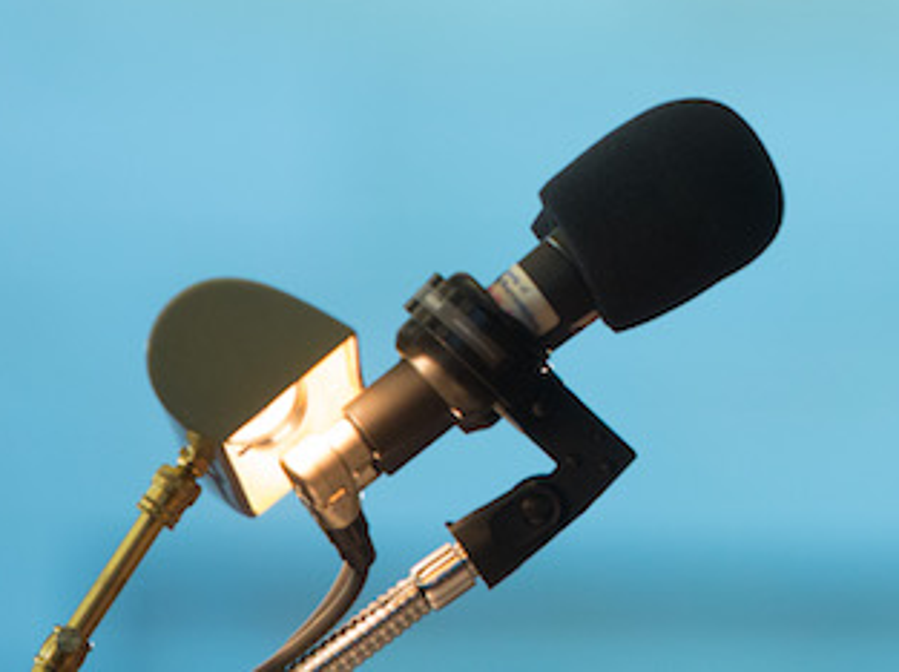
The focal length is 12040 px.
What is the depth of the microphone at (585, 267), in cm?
322.3
